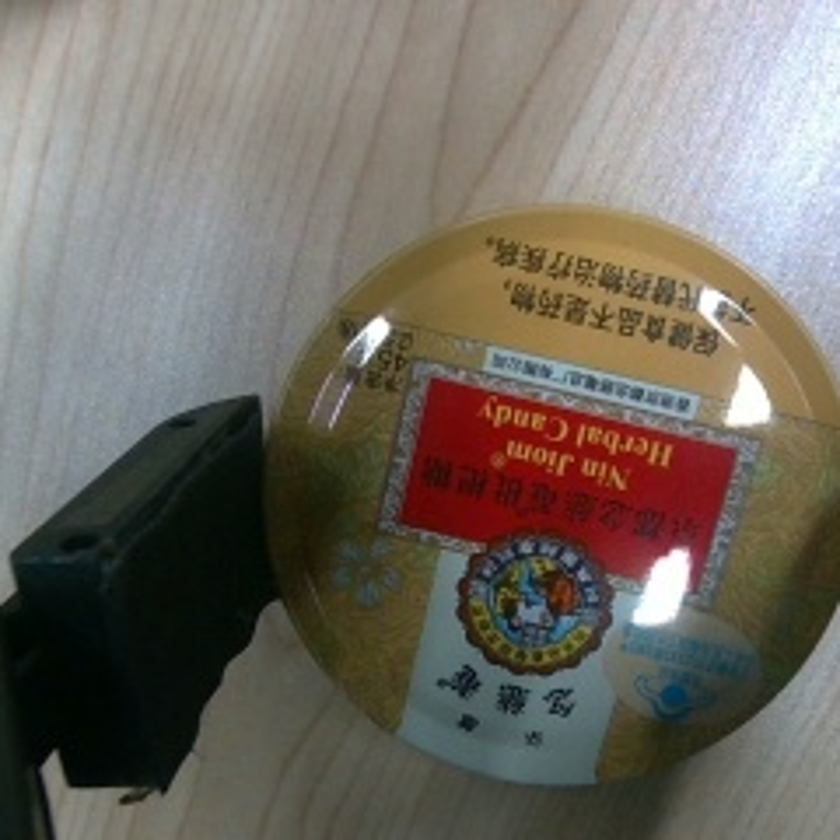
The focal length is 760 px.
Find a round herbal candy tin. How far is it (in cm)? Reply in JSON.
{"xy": [565, 446], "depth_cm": 8.1}
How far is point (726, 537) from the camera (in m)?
0.082
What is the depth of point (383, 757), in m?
0.119
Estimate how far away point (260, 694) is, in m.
0.119
